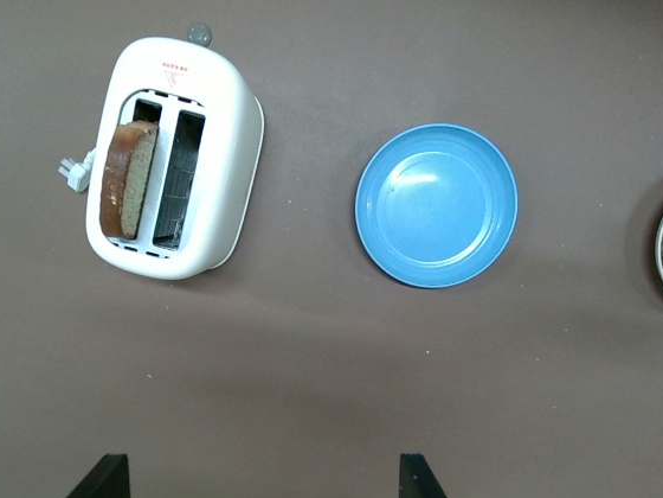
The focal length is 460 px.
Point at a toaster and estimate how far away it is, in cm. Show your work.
Location: (171, 83)
Opposite edges: (149, 276), (200, 45)
Size in pixels = sqrt((200 - 149)**2 + (276 - 45)**2) = 237 px
Physical size ~ 21.8 cm
Depth = focal length * physical size / size in pixels = 460 * 21.8 / 237 = 42.3 cm
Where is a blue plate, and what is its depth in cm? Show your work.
Location: (437, 192)
Opposite edges: (436, 125), (436, 287)
Size in pixels = 287 - 125 = 162 px
Physical size ~ 19.7 cm
Depth = focal length * physical size / size in pixels = 460 * 19.7 / 162 = 55.9 cm
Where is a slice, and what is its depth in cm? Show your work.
Location: (132, 147)
Opposite edges: (113, 236), (137, 121)
Size in pixels = sqrt((137 - 113)**2 + (236 - 121)**2) = 117 px
Physical size ~ 10.3 cm
Depth = focal length * physical size / size in pixels = 460 * 10.3 / 117 = 40.5 cm
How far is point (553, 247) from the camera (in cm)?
58.4
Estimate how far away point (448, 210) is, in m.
0.573
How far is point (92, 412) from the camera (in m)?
0.644
